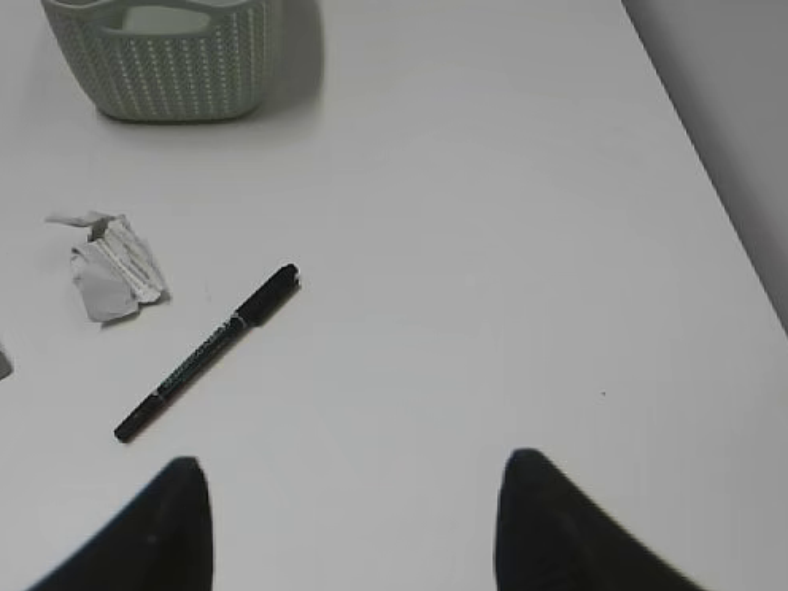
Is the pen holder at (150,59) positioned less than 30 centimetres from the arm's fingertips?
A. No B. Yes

A.

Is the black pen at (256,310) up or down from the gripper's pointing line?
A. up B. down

B.

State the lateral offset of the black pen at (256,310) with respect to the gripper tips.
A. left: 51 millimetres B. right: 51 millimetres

A.

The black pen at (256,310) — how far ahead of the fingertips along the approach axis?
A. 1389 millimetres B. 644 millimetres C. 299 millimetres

C.

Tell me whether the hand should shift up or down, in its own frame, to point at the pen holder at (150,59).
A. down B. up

B.

